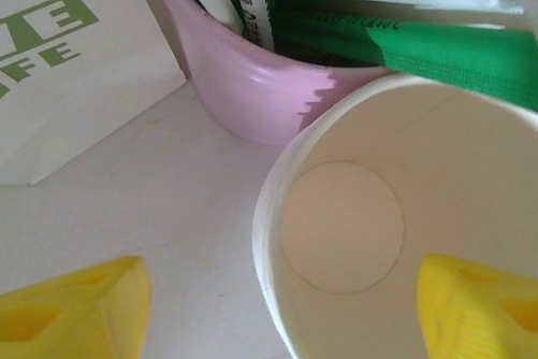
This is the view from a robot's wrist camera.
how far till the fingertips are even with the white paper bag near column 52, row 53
72 mm.

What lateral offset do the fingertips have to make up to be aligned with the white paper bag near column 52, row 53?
Left by 80 mm.

